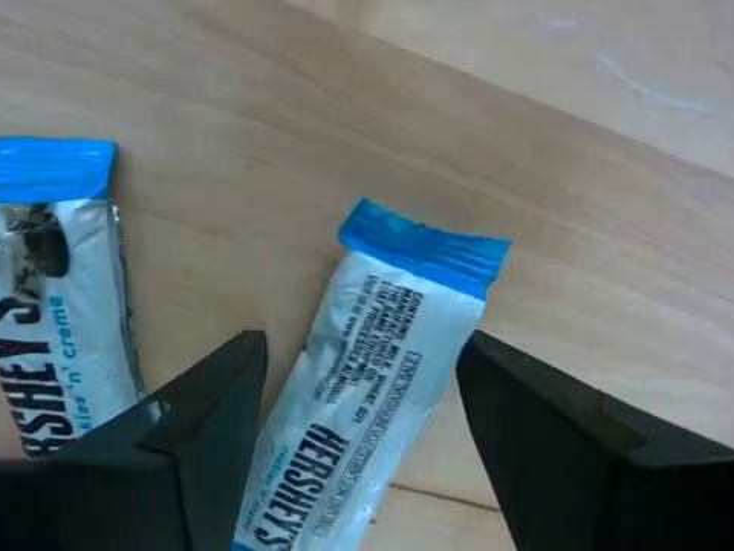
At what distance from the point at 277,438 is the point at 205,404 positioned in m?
0.040

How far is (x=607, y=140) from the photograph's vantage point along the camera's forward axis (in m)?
0.100

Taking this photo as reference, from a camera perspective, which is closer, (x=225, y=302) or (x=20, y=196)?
(x=20, y=196)

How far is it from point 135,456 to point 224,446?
0.020 metres

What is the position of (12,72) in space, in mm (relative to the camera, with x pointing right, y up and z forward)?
(-62, 36, 82)

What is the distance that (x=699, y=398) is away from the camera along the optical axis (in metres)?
0.129

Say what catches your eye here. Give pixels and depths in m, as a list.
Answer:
- blue-and-white bar (350, 400): 0.102 m

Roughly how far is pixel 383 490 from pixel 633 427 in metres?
0.059

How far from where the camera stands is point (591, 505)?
0.225 ft

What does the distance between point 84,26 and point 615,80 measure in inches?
3.76

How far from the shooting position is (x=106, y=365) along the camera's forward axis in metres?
0.093

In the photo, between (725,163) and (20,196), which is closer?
(20,196)

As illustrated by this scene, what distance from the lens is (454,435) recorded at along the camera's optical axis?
0.411 ft

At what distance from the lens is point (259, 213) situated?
97 mm

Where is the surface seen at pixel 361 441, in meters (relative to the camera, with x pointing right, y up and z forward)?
(-0.001, -0.035, 0.105)

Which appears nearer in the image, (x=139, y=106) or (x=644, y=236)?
(x=139, y=106)

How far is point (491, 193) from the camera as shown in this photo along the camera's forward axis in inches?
4.00

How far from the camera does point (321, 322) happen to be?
0.099 metres
